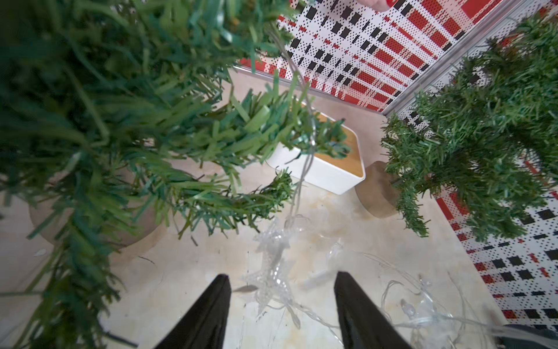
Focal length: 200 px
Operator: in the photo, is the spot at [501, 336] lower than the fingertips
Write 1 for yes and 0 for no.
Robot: 1.
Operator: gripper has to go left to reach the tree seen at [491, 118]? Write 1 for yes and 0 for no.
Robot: 0
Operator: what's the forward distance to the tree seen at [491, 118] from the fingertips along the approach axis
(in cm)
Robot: 17.7 cm.
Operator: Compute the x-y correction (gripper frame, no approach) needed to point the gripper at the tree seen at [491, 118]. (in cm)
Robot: 25.4 cm right, 3.6 cm up.
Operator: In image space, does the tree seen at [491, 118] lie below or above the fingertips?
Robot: Above.
